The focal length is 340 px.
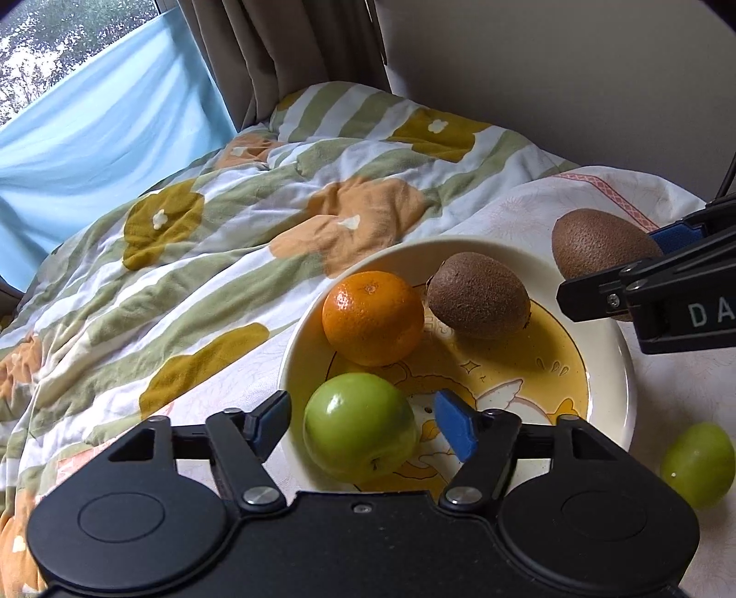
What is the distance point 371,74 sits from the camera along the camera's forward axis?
1.087 meters

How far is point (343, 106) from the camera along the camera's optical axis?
832 mm

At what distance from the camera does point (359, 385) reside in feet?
0.522

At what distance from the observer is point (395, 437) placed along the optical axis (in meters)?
0.148

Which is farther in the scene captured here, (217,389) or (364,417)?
(217,389)

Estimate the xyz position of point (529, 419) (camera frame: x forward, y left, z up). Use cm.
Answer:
(17.3, -9.5, -5.7)

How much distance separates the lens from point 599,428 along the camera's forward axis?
5.86 inches

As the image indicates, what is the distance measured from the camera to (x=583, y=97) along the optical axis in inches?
22.71

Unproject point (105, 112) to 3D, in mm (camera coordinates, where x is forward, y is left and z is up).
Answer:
(799, 931, 745)

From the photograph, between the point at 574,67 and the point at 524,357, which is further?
the point at 574,67

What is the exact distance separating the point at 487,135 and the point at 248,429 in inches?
29.27

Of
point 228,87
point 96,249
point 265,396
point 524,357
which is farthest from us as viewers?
point 228,87

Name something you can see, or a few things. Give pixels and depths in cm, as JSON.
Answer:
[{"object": "kiwi", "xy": [478, 293], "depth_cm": 18.4}, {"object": "wall", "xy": [575, 68], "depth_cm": 53.5}, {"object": "green apple", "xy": [359, 433], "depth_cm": 14.4}]

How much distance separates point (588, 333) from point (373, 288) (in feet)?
0.447

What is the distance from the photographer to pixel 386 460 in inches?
5.81

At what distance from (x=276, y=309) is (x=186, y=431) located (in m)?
0.424

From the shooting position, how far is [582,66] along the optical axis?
516mm

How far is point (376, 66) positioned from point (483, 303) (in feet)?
4.249
